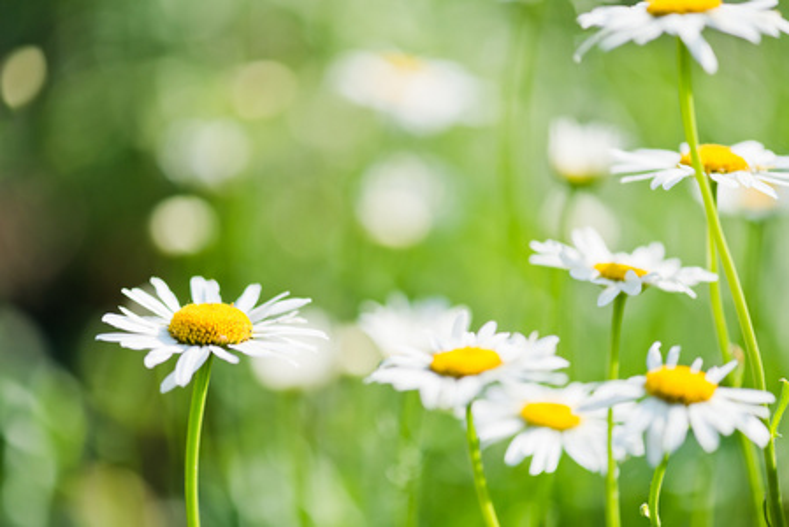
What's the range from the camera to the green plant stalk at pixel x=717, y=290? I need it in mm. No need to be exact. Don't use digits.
Three hundred five millimetres
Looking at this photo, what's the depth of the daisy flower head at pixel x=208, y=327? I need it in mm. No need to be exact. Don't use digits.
Two hundred ninety-two millimetres
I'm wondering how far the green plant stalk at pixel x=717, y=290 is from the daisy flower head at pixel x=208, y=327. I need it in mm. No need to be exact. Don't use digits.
One hundred six millimetres
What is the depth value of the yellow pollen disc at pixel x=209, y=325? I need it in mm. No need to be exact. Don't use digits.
Two hundred ninety-two millimetres
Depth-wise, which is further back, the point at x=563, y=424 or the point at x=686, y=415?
The point at x=563, y=424
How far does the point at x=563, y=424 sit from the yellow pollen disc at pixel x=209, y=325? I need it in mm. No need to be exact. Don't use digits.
Eighty-five millimetres
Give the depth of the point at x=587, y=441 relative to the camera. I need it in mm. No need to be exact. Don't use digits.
Three hundred twenty-two millimetres
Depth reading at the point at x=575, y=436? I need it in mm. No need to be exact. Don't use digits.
Three hundred twenty-two millimetres
